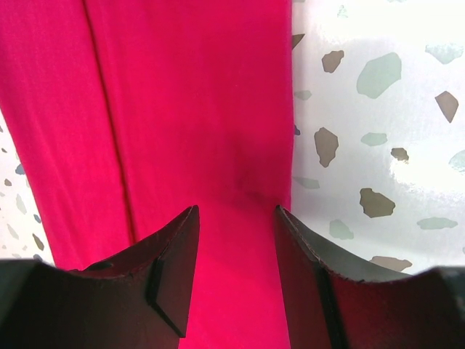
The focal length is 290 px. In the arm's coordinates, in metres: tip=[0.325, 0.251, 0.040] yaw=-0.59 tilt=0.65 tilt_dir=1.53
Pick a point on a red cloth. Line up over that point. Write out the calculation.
Red cloth: at (195, 94)
Spot straight below the gripper: (248, 199)
Error right in the image ≈ -0.028 m
Error up in the image ≈ 0.058 m
Image right, in the arm's axes = (cos(yaw), sin(yaw)) = (cos(-0.59), sin(-0.59)) = (0.831, -0.556)
Image up, in the arm's axes = (-sin(yaw), cos(yaw)) = (0.556, 0.831)
Move = error right · image right + error up · image up = -0.028 · (0.831, -0.556) + 0.058 · (0.556, 0.831) = (0.009, 0.064) m
New position = tip + move = (0.325, 0.251) + (0.009, 0.064) = (0.334, 0.315) m
Distance to move = √(0.009² + 0.064²) = 0.065 m
Lined up already (within 0.02 m)? 0.065 ≥ 0.02, so no
